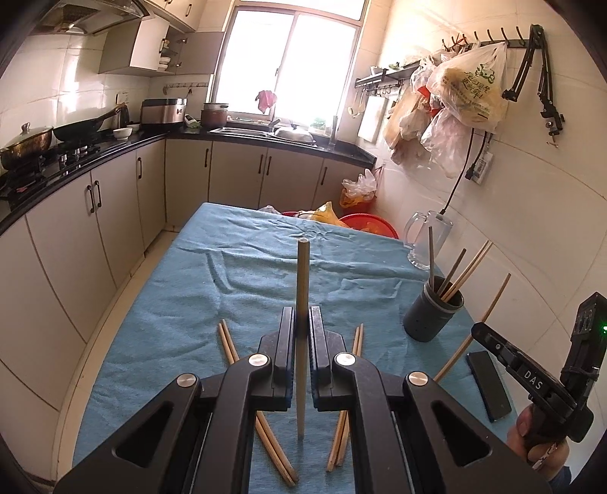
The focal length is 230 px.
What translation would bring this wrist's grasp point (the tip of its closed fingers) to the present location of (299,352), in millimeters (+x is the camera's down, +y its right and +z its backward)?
(18, -1, 13)

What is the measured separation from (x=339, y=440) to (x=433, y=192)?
0.924 m

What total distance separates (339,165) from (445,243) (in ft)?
3.065

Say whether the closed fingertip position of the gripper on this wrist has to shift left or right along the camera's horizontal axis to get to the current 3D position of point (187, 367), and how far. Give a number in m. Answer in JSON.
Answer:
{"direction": "left", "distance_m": 0.143}

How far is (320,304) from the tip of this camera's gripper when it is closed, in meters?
0.272

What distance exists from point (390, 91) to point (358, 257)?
1.340 meters

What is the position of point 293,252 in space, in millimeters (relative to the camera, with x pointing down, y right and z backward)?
(-1, -17, -509)

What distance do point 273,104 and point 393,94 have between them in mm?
894

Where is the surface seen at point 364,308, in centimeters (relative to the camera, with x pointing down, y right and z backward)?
(10.2, 11.7, -41.5)

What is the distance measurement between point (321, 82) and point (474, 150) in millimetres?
1570

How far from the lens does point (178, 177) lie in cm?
141.2

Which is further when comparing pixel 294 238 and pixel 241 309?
pixel 294 238

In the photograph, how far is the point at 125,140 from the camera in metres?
0.943

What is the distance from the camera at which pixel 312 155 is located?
1409 millimetres

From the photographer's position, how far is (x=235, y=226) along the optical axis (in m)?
0.542

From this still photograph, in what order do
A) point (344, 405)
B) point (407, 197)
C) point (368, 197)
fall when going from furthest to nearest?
point (368, 197) > point (407, 197) > point (344, 405)

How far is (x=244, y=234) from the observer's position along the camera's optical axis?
0.525 m

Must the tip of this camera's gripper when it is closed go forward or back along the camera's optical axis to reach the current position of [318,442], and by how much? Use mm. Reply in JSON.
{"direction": "forward", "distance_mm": 72}

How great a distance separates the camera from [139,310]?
28.1 centimetres

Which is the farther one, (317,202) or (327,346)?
(317,202)

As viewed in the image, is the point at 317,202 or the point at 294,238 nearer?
the point at 294,238

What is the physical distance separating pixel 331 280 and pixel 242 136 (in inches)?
49.59

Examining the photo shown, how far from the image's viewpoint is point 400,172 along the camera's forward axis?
1108 millimetres

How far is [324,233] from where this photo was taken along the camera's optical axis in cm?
61.4

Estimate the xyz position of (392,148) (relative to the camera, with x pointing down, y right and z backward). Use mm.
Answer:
(-521, 453, -1012)

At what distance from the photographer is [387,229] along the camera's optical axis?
1.017 m

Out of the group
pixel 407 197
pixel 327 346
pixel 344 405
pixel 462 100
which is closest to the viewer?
pixel 344 405
